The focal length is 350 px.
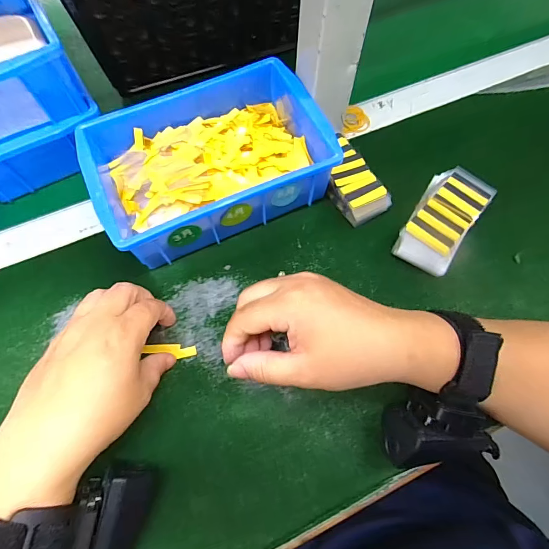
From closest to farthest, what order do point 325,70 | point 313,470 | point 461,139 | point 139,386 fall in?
point 139,386 < point 313,470 < point 325,70 < point 461,139

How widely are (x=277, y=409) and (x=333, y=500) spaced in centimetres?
7.0

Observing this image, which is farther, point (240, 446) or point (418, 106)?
point (418, 106)

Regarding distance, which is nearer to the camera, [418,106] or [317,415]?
[317,415]

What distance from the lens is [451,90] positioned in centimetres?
40.4

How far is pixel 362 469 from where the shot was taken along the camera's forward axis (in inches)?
9.91

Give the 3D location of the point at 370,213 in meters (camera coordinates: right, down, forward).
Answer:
(0.089, -0.056, 0.326)

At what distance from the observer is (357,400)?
27.2cm

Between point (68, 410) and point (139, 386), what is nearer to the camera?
point (68, 410)

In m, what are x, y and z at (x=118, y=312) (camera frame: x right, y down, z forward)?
(-0.105, 0.025, 0.235)

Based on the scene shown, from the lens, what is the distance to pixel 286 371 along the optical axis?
21.0 centimetres

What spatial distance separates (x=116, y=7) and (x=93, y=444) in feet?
1.05

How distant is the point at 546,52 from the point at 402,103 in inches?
8.19

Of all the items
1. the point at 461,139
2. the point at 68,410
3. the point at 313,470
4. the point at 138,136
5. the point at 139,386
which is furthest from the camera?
the point at 461,139

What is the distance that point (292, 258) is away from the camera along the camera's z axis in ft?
1.05

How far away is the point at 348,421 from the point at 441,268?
14.9cm

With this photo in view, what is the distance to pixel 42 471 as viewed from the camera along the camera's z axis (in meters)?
0.18

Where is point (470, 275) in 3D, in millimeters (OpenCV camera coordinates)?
(174, 1, 313)

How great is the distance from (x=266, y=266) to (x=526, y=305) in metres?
0.23

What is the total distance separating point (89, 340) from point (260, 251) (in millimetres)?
160

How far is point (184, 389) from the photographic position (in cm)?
27.6

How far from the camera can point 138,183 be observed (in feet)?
1.03

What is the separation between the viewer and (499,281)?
1.007 ft
